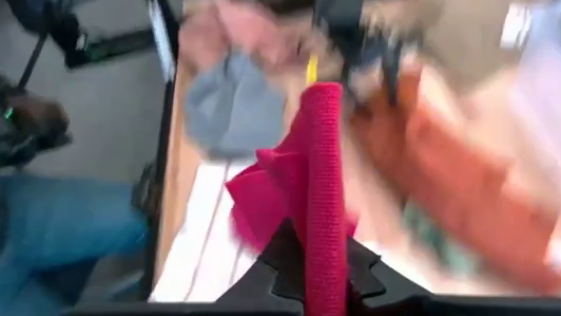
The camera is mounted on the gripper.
If you stretched a string from the surface at (244, 143) straight to the surface at (511, 96), how long would it be? (Unit: centimetres) Answer in a sentence.
The straight-line distance between the surface at (244, 143) and the surface at (511, 96) is 44.1 cm.
Need the closer of the surface at (244, 143) and the surface at (197, 258) to the camera. Answer in a sentence.
Of the two, the surface at (244, 143) and the surface at (197, 258), the one nearest the camera is the surface at (197, 258).
Checking: how far is the surface at (511, 96) from my camera right now? (Unit: centimetres) Answer in a sentence.
Looking through the camera, the surface at (511, 96) is about 55.9 cm away.
Work out how far the surface at (235, 256) is from the camera's viewpoint. (Unit: centimetres) Answer in a sentence.
The surface at (235, 256) is at a depth of 47.0 cm.
Depth reading at the surface at (376, 16)? (Unit: centimetres) Answer in a sentence.
From the viewpoint of this photo, the surface at (376, 16) is 73.8 cm away.
Estimate depth: the surface at (550, 228). (Unit: centimetres) Answer in a sentence.
Relative to the camera, the surface at (550, 228) sits at a depth of 40.1 cm.
How far is it from the surface at (190, 164) over to the surface at (376, 16)? (Unit: centimetres) Answer in a sentence.
distance from the surface at (190, 164) to the surface at (376, 16) is roughly 49.8 cm
